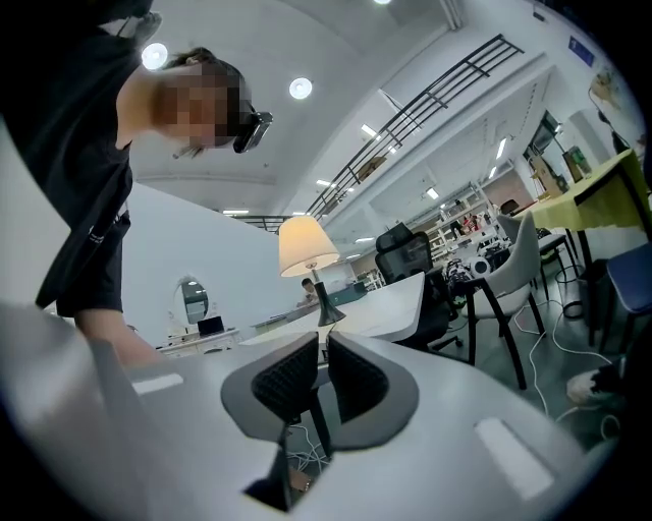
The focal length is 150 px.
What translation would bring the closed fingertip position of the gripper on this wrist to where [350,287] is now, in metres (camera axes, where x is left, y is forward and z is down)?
(-0.154, 0.701, 0.113)

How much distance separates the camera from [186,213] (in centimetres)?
184.7

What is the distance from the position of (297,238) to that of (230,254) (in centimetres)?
214.6

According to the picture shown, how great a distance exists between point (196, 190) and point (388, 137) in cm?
608.3

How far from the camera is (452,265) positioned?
78.07 inches

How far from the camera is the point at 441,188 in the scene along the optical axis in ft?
11.81

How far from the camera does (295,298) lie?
2543mm

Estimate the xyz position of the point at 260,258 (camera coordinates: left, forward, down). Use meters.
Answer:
(1.054, 2.451, 0.040)

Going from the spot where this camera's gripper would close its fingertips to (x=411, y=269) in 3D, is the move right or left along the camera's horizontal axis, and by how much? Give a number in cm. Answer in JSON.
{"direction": "right", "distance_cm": 71.9}

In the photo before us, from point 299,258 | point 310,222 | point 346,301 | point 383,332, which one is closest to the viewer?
point 383,332

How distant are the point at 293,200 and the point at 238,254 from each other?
448.3cm

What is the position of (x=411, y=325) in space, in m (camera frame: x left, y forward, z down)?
(-0.130, 0.198, 0.102)

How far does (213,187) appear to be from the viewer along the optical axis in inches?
173.35

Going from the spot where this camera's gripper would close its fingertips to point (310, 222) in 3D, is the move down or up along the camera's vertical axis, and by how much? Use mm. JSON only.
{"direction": "up", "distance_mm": 167}

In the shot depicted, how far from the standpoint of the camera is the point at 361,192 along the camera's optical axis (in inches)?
131.50

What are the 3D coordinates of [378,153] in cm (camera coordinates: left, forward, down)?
(-129.8, 311.0, -244.9)

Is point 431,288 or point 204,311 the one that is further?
point 204,311

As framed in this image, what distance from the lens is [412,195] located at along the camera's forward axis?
154.14 inches

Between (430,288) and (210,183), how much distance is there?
6.29 metres

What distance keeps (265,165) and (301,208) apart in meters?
2.43

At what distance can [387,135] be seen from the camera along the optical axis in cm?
276.6

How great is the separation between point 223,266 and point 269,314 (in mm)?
987

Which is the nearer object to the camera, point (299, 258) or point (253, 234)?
point (299, 258)

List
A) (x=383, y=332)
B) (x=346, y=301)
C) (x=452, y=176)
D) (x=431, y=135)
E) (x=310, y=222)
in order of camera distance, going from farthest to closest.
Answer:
1. (x=452, y=176)
2. (x=431, y=135)
3. (x=346, y=301)
4. (x=310, y=222)
5. (x=383, y=332)

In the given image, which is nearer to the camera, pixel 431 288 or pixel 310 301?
pixel 431 288

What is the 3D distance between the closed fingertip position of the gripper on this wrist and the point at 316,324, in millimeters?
476

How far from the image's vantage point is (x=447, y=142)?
6.301 ft
